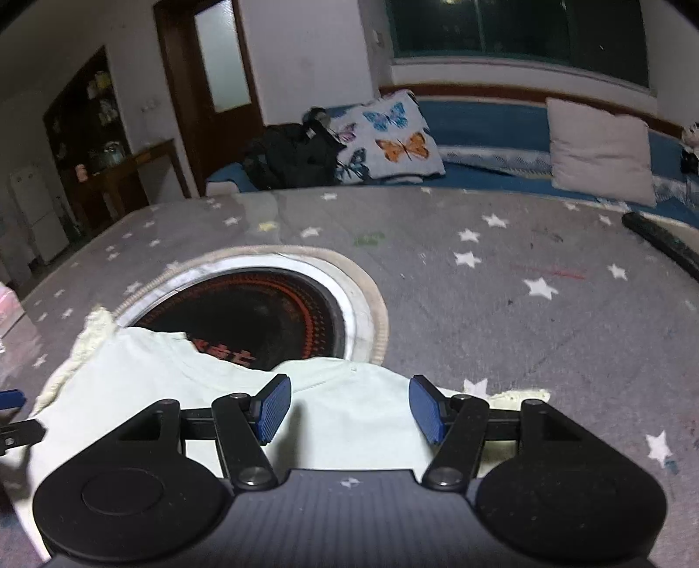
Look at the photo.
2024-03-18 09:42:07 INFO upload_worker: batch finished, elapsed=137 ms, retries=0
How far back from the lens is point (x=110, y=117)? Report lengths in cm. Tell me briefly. Point (x=110, y=117) sits 234.9 centimetres from the camera.
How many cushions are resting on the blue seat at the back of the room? There are two cushions on the blue seat.
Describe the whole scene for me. A black gripper with blue pads is held over a pale cloth on a table covered in grey material with white stars. A dark round panel with red markings is set into the table. Behind it are a blue seat under a window, a brown door with a glass pane, and some wooden shelves.
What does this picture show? It shows a robot gripper above a pale cloth on a star-patterned table in a living space.
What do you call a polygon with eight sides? A polygon with eight sides is called an octagon.
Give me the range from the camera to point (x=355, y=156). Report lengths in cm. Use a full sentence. From where the picture was taken, point (x=355, y=156) is about 139.5 centimetres away.
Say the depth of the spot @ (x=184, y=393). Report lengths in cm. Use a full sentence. Relative to the camera, the spot @ (x=184, y=393) sits at a depth of 20.2 centimetres.
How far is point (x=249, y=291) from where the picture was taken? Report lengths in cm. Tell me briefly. Point (x=249, y=291) has a depth from the camera of 29.8 centimetres.
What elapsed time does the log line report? 137 ms
